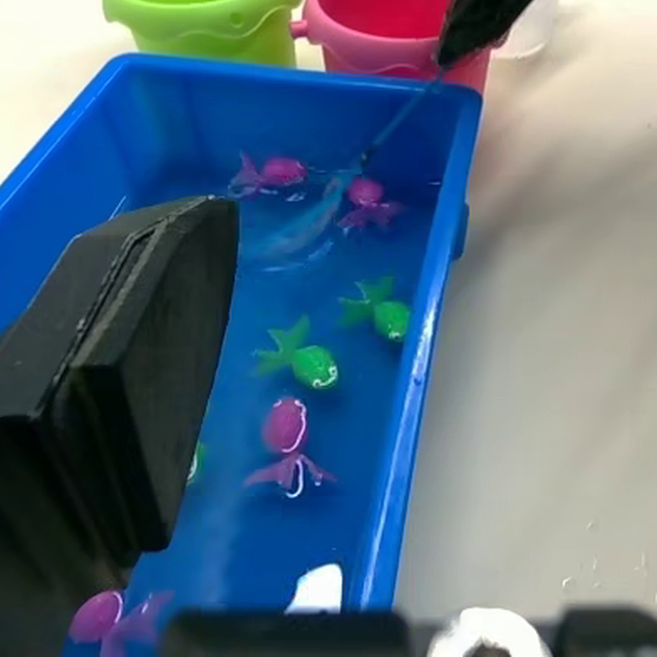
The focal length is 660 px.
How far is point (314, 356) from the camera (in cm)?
25.9
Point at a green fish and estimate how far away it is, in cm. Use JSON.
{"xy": [312, 364], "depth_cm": 25.6}
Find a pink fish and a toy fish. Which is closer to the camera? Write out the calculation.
Pink fish: at (284, 171), depth ≈ 33.9 cm
Toy fish: at (287, 421), depth ≈ 24.1 cm
Depths: 24.1 < 33.9
Answer: toy fish
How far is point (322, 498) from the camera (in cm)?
22.8
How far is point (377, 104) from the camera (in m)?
0.306
